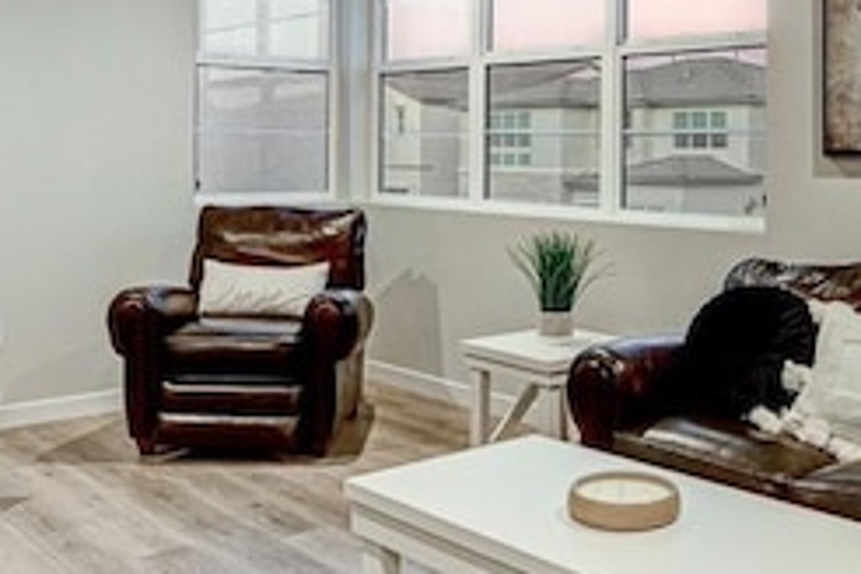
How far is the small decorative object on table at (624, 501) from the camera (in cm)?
215.4
